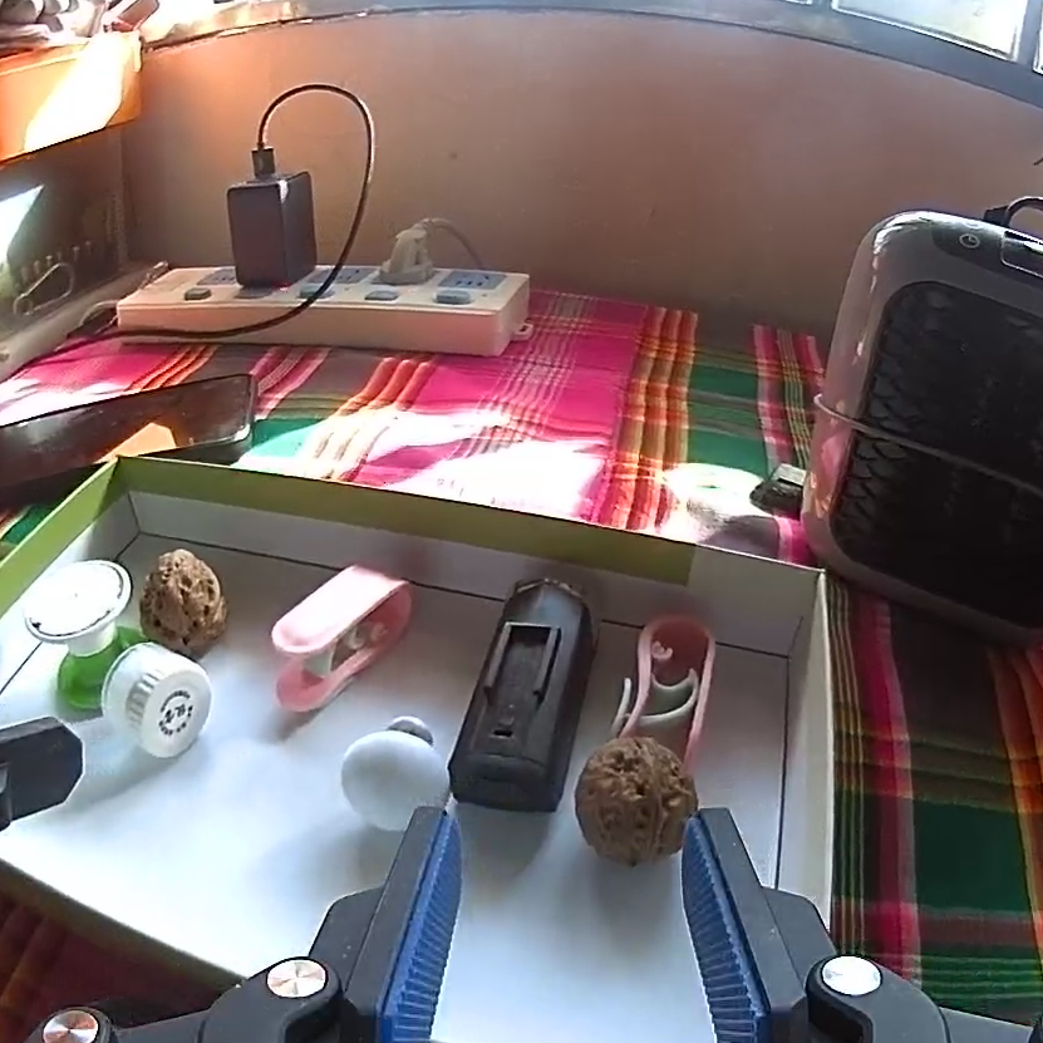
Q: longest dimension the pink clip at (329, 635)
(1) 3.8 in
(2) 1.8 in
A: (2)
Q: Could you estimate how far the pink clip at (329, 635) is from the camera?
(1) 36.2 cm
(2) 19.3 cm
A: (2)
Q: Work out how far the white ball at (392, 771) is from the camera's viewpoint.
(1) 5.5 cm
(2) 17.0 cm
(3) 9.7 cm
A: (2)
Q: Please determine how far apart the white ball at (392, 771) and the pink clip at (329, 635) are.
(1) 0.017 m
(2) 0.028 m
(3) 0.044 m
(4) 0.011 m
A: (3)
